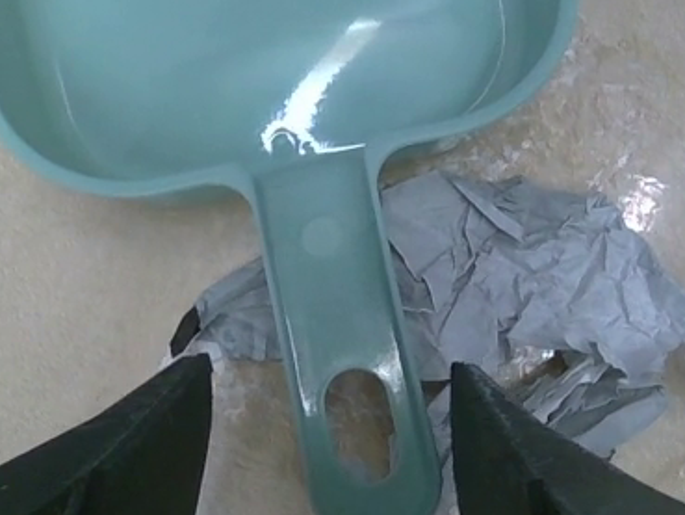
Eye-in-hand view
Relative to the teal dustpan at (x=251, y=0), the grey paper at (x=515, y=266) is on the right in the image.
the on-screen vertical direction for getting the teal dustpan at (x=251, y=0) to the grey paper at (x=515, y=266) is down
